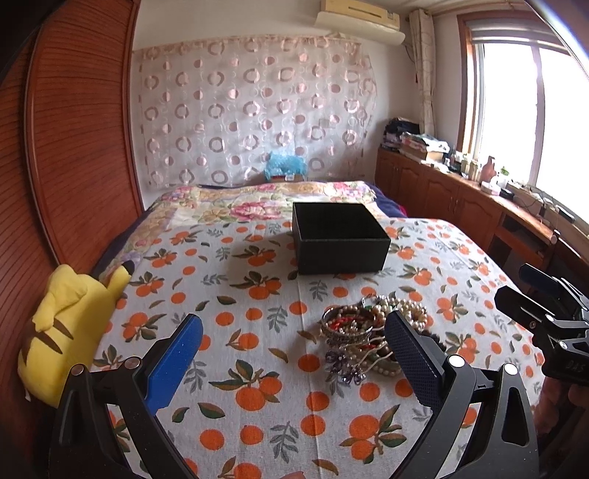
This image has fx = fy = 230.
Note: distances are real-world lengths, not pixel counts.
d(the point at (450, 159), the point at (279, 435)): 2.116 metres
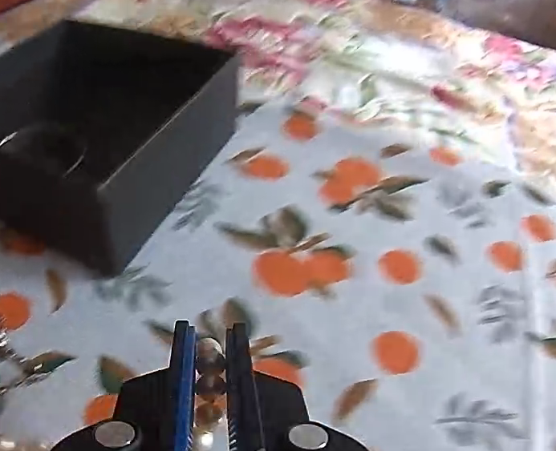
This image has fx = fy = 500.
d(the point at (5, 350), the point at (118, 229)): 0.071 metres
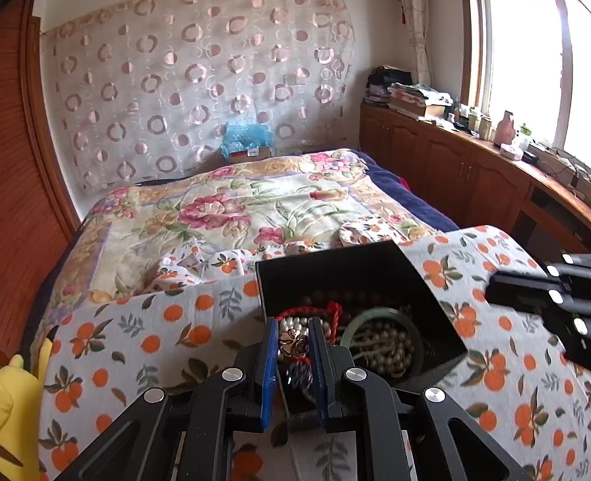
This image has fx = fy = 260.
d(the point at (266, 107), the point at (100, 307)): 1.869 metres
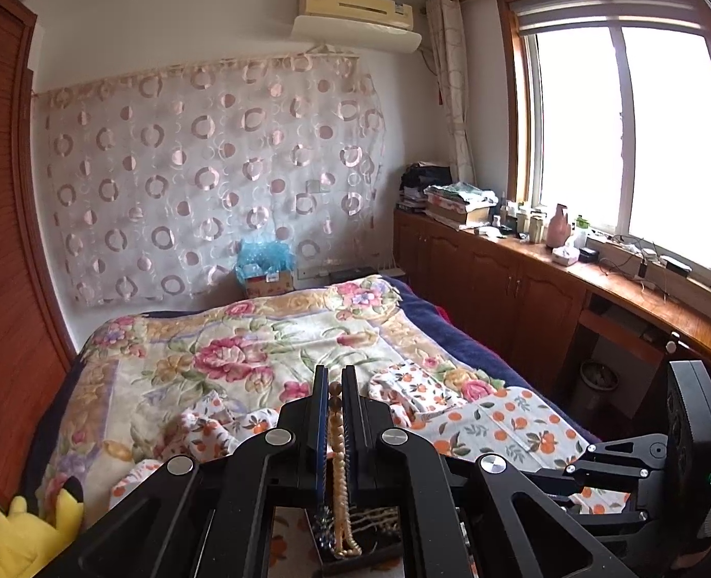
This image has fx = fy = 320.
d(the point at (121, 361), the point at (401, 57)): 2.493 metres
